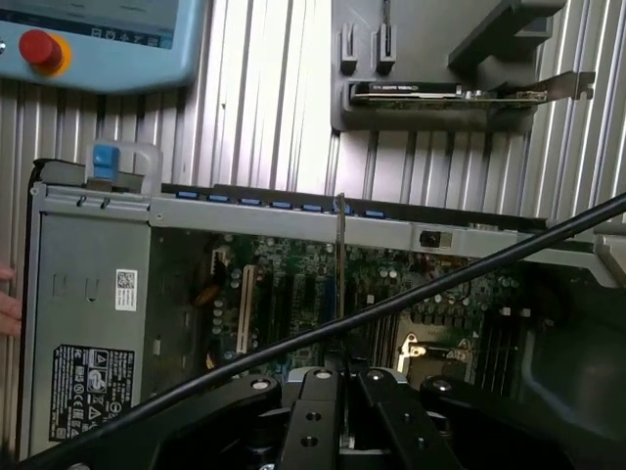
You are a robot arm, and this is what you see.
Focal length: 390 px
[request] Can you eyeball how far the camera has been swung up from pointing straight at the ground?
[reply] 3°
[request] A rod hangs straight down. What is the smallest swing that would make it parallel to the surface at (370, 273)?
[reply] 88°
